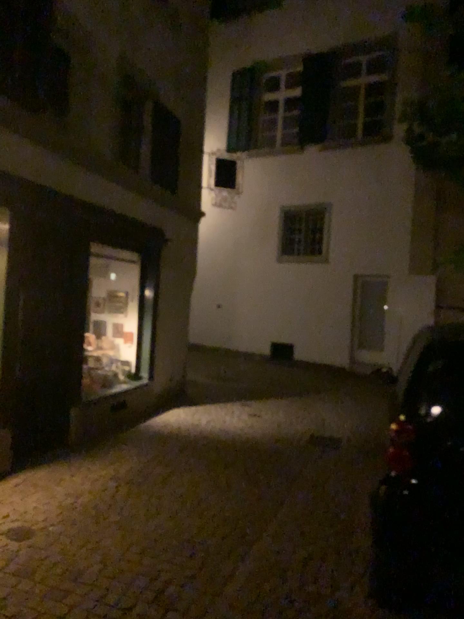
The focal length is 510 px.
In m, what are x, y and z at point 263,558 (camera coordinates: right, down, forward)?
(0.21, 1.63, 3.24)

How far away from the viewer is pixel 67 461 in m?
4.57

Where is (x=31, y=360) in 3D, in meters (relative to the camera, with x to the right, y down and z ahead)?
(-1.77, 0.51, 4.51)

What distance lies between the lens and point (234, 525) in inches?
145

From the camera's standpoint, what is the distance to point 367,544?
351cm

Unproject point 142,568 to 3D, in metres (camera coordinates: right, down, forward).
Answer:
(-0.52, 1.57, 3.01)

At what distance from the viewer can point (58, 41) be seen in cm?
436

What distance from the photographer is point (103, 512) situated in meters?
3.64

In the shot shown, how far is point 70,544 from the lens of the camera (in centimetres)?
317

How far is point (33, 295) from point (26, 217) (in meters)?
0.68

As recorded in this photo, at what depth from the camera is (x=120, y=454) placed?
4906mm

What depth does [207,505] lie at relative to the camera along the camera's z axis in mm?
3965

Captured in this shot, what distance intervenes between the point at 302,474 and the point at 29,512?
8.03ft

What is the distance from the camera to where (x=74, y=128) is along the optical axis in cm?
474

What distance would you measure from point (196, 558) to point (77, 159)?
3582mm
